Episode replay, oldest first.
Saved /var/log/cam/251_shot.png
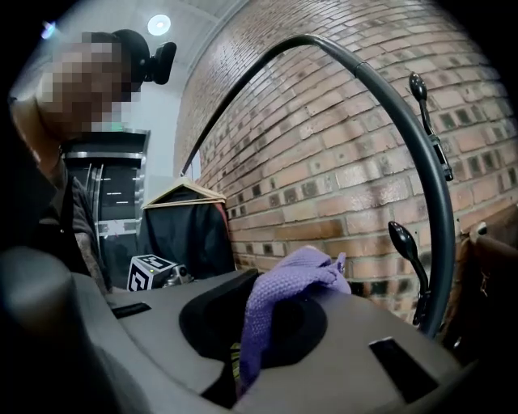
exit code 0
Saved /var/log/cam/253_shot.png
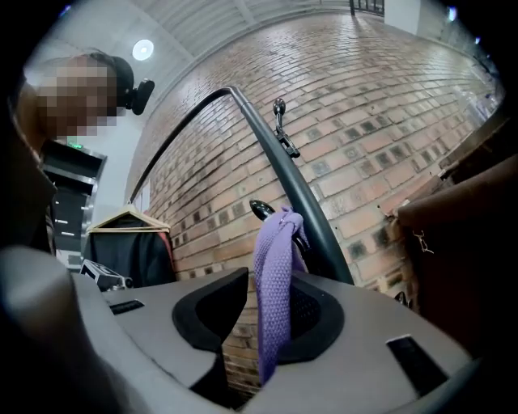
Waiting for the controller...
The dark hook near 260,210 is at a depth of 14 centimeters.
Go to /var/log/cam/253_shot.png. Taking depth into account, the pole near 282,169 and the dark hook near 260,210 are 5 centimeters apart.
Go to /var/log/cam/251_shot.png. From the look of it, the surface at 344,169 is 28 centimeters from the camera.
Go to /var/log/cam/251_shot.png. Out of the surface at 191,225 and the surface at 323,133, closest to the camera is the surface at 323,133.
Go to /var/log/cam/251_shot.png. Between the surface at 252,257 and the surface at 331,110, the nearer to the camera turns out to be the surface at 331,110.
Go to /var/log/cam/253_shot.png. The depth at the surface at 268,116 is 46 centimeters.
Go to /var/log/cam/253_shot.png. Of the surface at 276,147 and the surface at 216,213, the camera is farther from the surface at 216,213.
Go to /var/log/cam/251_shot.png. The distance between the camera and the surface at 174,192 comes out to 61 centimeters.
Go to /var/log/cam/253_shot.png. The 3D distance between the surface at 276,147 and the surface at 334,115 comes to 42 centimeters.
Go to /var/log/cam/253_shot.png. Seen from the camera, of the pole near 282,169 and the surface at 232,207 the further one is the surface at 232,207.
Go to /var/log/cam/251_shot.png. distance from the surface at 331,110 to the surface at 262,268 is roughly 65 centimeters
